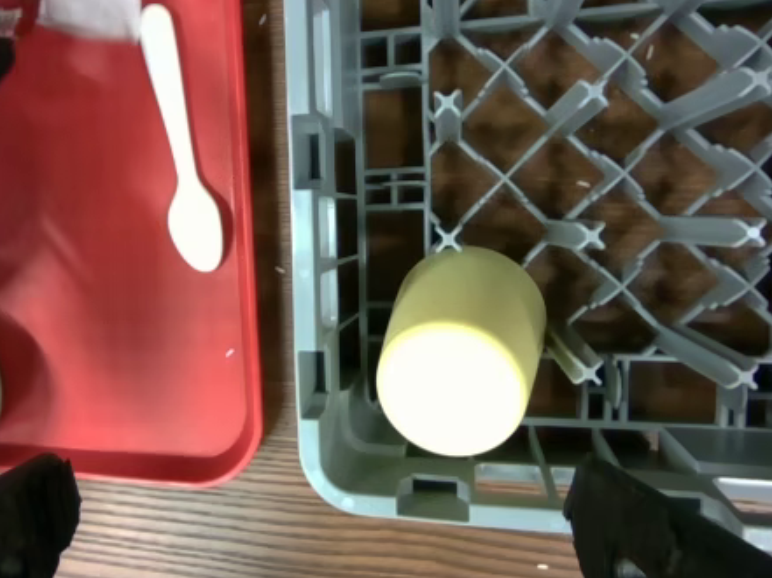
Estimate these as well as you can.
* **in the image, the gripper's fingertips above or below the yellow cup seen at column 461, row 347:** below
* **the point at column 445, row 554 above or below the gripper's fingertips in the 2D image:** below
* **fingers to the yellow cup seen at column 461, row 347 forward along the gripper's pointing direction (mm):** 108
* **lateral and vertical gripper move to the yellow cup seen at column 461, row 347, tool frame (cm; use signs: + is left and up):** -5.2, -4.0
